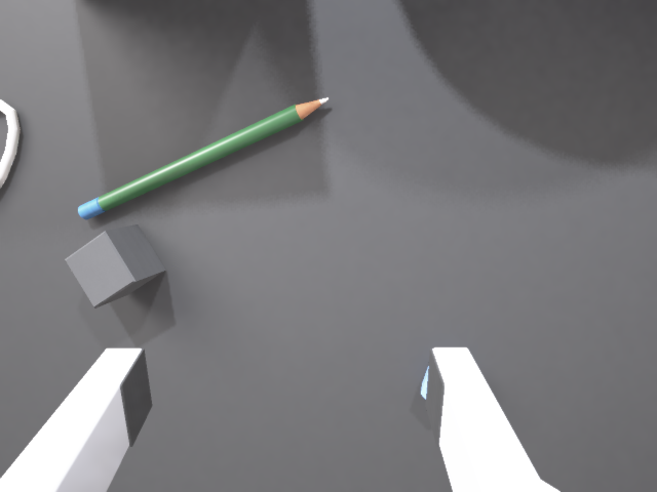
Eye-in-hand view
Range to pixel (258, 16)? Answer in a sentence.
That's 0.212 m.
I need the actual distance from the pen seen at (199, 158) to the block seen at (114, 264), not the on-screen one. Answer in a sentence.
They're about 0.057 m apart.
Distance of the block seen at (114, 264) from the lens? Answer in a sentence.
Its depth is about 0.218 m.
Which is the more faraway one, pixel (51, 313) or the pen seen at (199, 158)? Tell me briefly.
Pixel (51, 313), I'd say.
